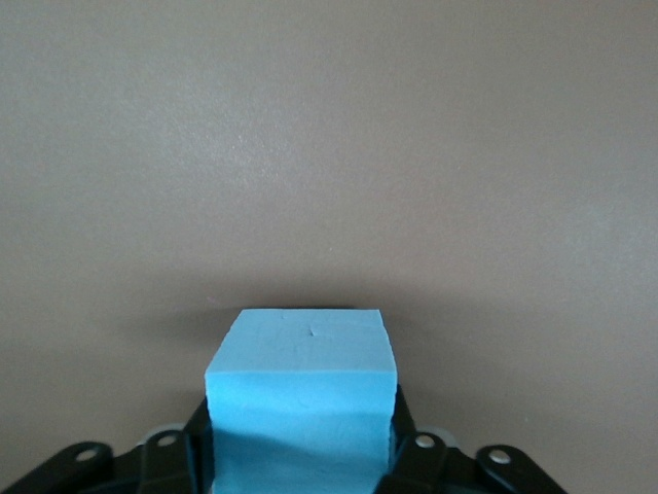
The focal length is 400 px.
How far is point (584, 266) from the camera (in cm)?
18.5
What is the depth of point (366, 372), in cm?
12.3
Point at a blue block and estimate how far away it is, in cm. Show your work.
Location: (302, 380)
Edges: (208, 401), (394, 401)
Size in pixels = 394 - 208 = 186 px
Actual size ≈ 5.8 cm
Depth = focal length × actual size / size in pixels = 400 × 5.8 / 186 = 12.5 cm
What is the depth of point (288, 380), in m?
0.12
